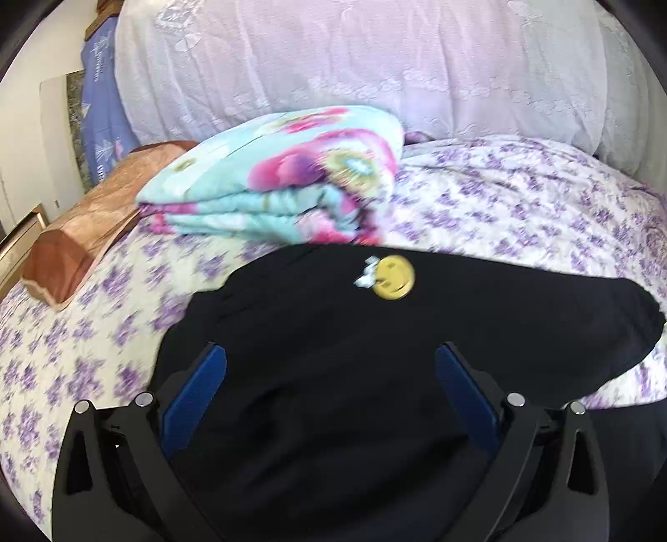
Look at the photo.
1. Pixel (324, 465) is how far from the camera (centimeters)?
13cm
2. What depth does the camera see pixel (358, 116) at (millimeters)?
432mm
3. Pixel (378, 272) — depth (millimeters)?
250mm
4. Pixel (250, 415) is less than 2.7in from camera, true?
no
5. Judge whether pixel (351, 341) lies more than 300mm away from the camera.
no
